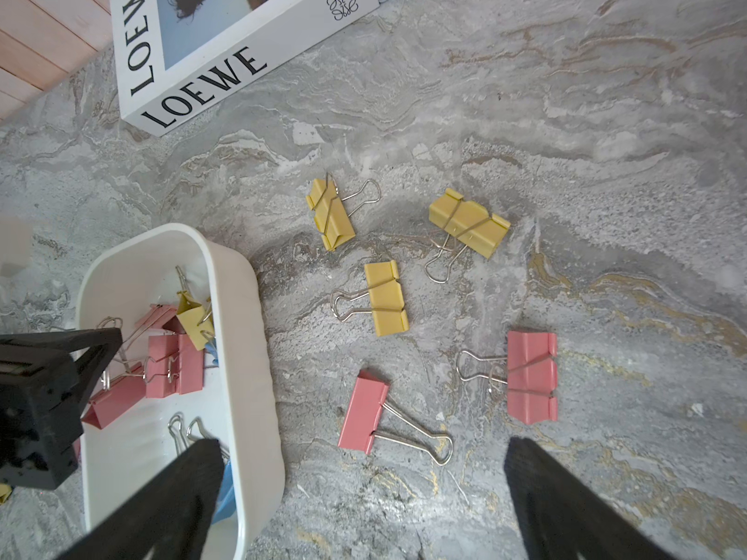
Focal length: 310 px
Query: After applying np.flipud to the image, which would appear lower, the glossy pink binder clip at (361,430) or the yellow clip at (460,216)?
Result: The yellow clip
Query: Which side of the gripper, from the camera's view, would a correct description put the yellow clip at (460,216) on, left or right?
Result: Right
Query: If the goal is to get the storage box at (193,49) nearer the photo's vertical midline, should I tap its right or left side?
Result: Left
